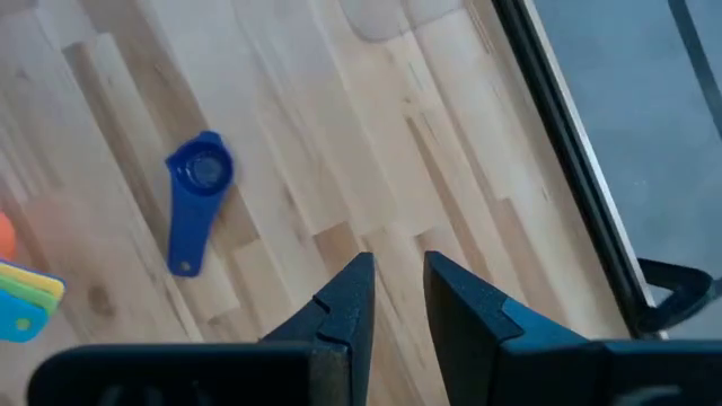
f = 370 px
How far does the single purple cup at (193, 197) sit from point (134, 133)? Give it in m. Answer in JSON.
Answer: {"answer_m": 0.086}
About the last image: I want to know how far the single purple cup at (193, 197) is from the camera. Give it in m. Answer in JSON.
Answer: {"answer_m": 0.323}
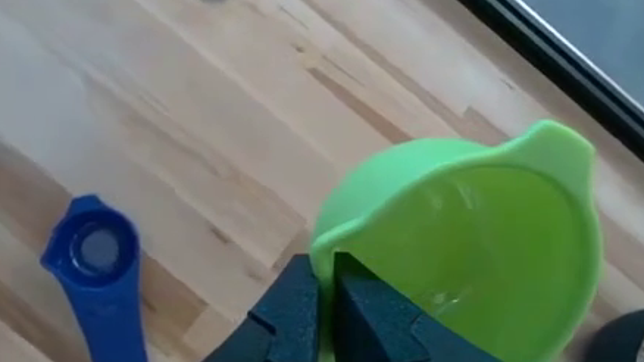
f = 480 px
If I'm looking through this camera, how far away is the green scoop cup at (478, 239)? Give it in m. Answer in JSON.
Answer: {"answer_m": 0.138}
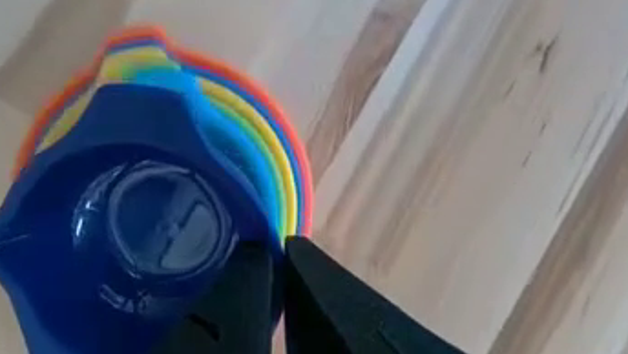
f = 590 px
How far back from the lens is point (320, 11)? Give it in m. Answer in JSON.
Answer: {"answer_m": 0.227}
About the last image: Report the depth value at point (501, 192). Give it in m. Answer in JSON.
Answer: {"answer_m": 0.239}
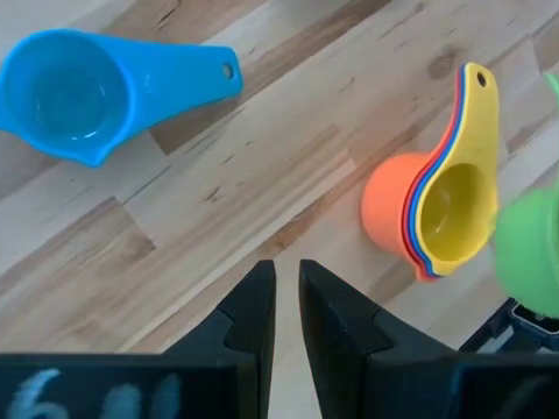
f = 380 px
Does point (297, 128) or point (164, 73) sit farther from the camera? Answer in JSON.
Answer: {"answer": "point (297, 128)"}
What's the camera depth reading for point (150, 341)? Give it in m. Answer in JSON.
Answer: {"answer_m": 0.250}
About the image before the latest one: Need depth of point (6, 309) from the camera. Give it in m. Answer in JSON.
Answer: {"answer_m": 0.204}
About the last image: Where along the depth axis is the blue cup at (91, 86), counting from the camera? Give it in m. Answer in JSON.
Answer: {"answer_m": 0.201}
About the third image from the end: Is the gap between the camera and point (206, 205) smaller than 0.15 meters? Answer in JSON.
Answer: {"answer": false}
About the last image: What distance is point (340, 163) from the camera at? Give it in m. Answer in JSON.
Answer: {"answer_m": 0.288}
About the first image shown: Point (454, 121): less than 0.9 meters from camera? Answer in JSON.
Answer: {"answer": true}
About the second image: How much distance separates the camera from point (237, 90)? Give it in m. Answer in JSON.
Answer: {"answer_m": 0.351}
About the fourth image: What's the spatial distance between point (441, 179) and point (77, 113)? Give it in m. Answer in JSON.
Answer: {"answer_m": 0.242}
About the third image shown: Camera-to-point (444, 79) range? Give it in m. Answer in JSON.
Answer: {"answer_m": 0.236}
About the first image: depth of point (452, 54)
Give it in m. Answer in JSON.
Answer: {"answer_m": 0.382}
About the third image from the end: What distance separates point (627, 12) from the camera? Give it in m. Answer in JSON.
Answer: {"answer_m": 1.682}
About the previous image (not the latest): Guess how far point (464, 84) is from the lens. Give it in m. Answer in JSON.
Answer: {"answer_m": 0.237}
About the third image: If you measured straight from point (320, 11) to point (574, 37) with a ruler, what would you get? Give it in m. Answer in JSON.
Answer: {"answer_m": 0.100}
